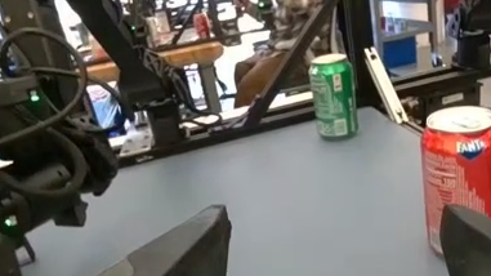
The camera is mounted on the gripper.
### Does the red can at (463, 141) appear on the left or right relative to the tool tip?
right

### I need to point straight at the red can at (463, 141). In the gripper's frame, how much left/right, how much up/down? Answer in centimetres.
right: 11.6 cm, down: 4.4 cm

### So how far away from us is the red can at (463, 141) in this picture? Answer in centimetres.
around 31.8 cm

